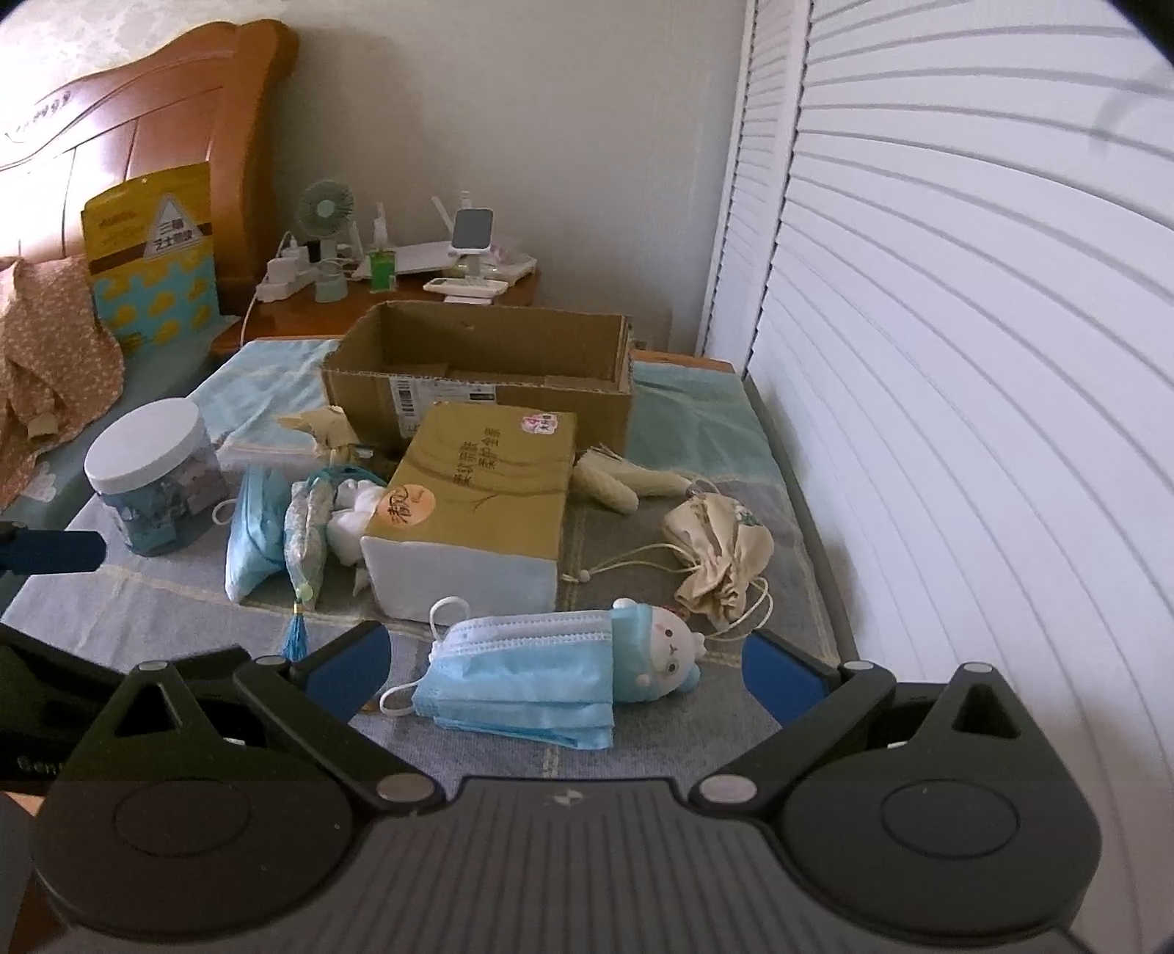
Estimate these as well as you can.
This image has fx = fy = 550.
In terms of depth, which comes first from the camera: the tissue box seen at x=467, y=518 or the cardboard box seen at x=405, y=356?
The tissue box
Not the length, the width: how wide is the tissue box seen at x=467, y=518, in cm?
About 9.3 centimetres
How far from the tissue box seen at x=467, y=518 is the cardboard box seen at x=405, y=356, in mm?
About 290 millimetres
